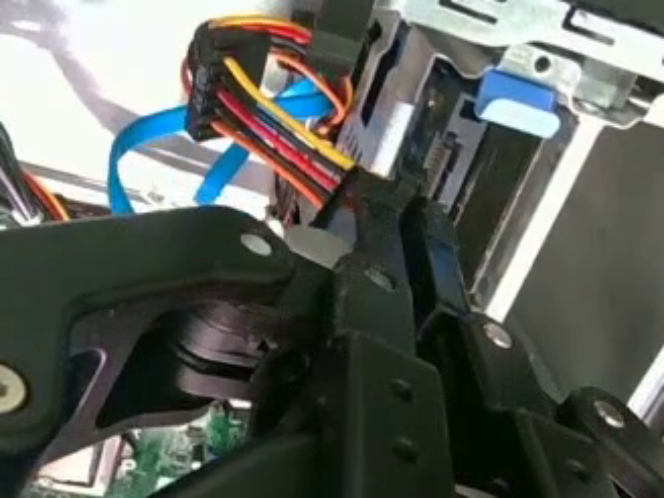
depth difference (the point at [628, 333] farther than the point at [290, 413])	127 mm
camera-to-point at [492, 262] distance	192 mm
the point at [353, 494] observed depth	75 mm
the point at [53, 399] camera depth	73 mm
measured distance the point at [258, 399] to the point at [189, 124]	76 mm
the point at [189, 124] camera depth	171 mm
camera-to-point at [258, 399] distance	115 mm
range the point at [53, 399] to the point at [492, 262]	136 mm
